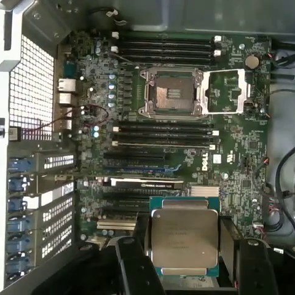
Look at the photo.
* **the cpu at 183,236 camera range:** 15.4 centimetres.
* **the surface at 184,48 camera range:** 35.6 centimetres.
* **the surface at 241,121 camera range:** 35.5 centimetres.
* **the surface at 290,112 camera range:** 36.2 centimetres.
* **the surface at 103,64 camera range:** 36.8 centimetres.
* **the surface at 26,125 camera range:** 27.5 centimetres.
